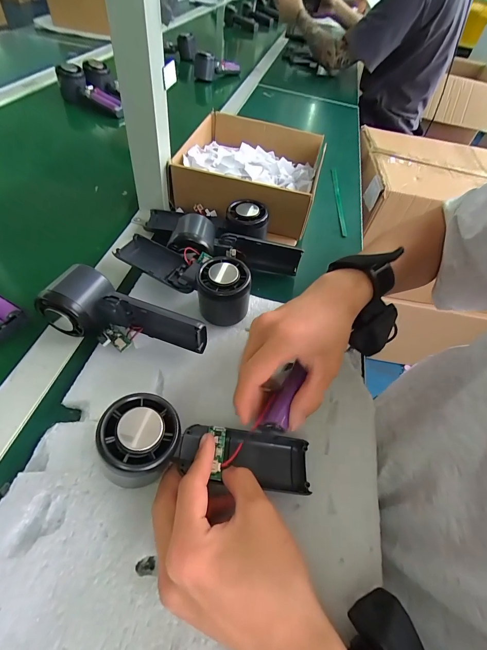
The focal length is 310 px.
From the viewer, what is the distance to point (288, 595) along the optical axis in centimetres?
16.3

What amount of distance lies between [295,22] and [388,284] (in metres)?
1.412

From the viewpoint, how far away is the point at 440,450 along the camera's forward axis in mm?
243

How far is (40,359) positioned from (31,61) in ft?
4.368

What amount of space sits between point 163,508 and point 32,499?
10.4cm

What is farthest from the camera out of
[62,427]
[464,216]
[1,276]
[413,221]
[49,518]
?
[1,276]

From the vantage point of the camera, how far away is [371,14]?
2.929 feet

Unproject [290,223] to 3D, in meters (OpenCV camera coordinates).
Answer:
(0.066, -0.142, 0.433)

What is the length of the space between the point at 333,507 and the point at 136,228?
15.96 inches

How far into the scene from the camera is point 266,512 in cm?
19.1

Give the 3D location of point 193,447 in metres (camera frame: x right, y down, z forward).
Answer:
(-0.038, 0.093, 0.236)

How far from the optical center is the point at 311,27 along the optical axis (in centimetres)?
109.1

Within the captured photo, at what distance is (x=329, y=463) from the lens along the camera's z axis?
26.8cm

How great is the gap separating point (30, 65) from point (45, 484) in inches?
57.65

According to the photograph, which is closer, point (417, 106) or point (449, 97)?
point (417, 106)

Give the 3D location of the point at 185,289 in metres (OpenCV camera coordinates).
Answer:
(-0.063, -0.039, 0.333)

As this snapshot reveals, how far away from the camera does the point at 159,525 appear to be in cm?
19.5

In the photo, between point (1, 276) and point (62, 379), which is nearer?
point (62, 379)

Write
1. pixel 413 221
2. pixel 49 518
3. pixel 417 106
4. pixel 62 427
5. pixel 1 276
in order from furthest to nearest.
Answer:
pixel 417 106
pixel 1 276
pixel 413 221
pixel 62 427
pixel 49 518

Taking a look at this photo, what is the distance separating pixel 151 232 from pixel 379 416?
1.174 feet

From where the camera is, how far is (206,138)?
53.7 centimetres

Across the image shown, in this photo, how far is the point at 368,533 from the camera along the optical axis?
0.239 m

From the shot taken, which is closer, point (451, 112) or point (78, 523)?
point (78, 523)
